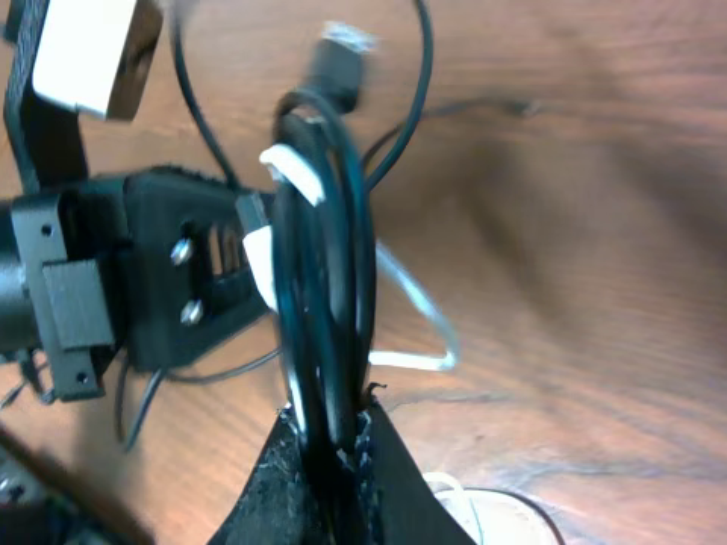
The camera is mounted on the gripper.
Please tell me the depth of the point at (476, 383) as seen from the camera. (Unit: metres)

~0.318 metres

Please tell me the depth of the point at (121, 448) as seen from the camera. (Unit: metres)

~0.427 metres

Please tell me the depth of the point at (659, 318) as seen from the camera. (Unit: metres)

~0.289 metres

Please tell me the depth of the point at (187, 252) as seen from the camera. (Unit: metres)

~0.150 metres

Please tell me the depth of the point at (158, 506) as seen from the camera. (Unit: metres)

~0.389 metres

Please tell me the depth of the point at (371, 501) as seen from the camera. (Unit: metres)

~0.063 metres

